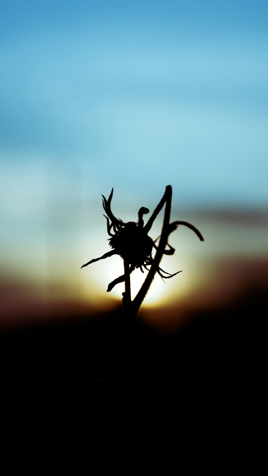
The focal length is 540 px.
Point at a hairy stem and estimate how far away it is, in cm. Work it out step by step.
Location: (158, 253)
Edges: (136, 313), (170, 186)
Size in the image = √((170 − 136)² + (313 − 186)²) = 131 px
True size ≈ 5.9 cm
Depth = focal length × true size / size in the image = 540 × 5.9 / 131 = 24.3 cm
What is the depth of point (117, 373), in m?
0.237
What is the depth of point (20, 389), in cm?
32.6
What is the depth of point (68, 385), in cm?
33.5
